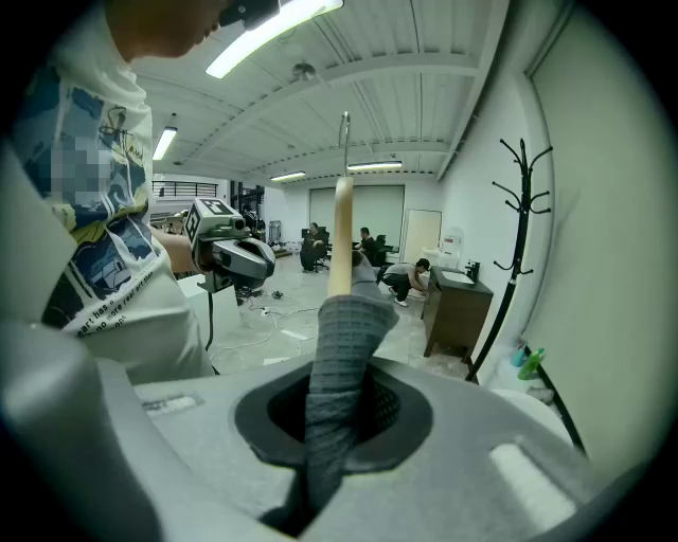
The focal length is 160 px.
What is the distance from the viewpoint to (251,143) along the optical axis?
97.04 inches

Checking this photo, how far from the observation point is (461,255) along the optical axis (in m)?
2.048

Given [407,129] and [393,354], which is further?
[407,129]

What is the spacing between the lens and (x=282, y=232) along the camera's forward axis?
5.780 metres

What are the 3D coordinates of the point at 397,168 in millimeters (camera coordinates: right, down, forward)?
(1577, -2818, 3840)

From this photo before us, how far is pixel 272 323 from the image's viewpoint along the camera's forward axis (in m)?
1.853

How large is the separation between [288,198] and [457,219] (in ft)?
17.213

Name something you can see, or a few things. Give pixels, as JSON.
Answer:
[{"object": "hanger", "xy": [342, 238]}, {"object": "rack", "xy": [519, 241]}]

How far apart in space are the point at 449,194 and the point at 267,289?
4.275 m

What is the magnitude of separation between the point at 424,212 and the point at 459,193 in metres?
1.657

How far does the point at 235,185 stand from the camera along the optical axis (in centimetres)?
459.8

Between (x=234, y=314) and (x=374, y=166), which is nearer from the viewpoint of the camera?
(x=234, y=314)

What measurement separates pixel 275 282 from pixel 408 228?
3.633m

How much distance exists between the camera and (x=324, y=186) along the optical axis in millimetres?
4830

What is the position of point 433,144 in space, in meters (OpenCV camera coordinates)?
(1.725, -2.343, 2.254)

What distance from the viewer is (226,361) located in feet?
3.957

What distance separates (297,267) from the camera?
14.152ft

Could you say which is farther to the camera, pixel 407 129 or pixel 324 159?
pixel 324 159
